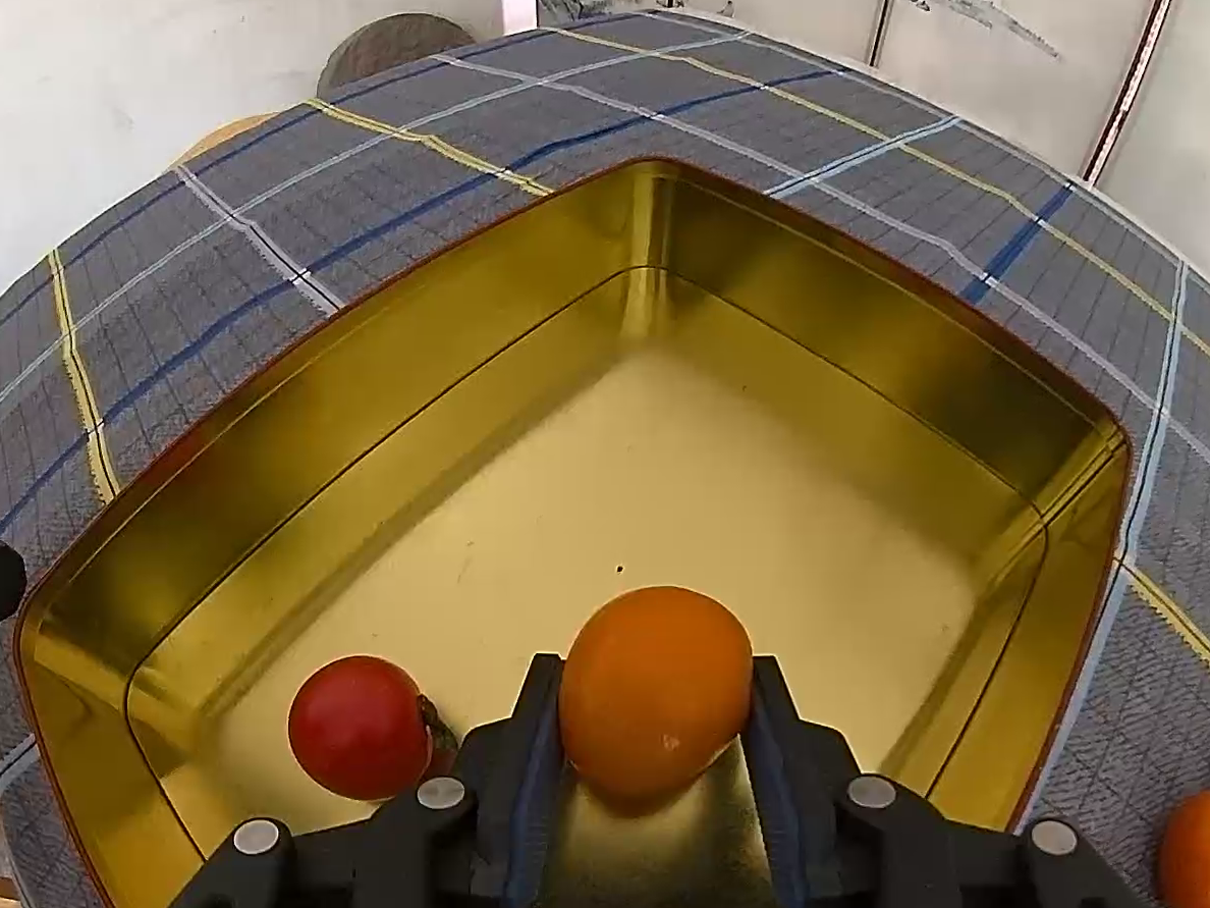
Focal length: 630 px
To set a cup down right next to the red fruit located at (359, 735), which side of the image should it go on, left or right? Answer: Left
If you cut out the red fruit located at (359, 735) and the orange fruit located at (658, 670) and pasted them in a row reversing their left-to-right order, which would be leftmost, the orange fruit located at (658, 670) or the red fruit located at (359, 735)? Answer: The orange fruit
